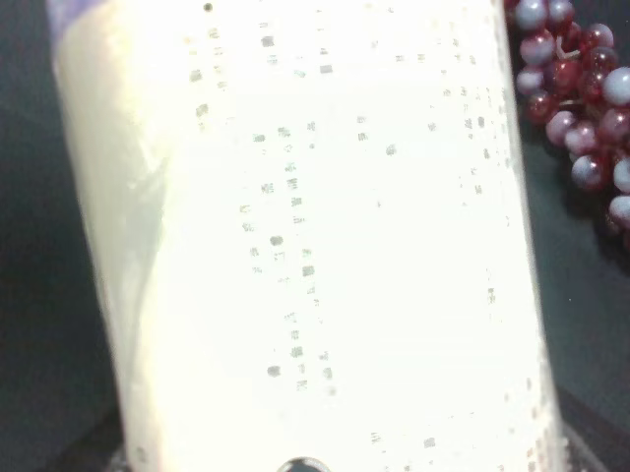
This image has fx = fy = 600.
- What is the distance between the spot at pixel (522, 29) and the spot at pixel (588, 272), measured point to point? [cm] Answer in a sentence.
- The real-world distance between the spot at pixel (522, 29) and the spot at pixel (588, 272) is approximately 14.2 centimeters.
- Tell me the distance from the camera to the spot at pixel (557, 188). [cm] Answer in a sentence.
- The image puts the spot at pixel (557, 188) at a depth of 34.4 centimeters.
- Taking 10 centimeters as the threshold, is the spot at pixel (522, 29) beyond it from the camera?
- yes
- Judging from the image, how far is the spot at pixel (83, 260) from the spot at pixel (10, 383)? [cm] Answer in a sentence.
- As the crow flies, the spot at pixel (83, 260) to the spot at pixel (10, 383) is 6.8 centimeters.
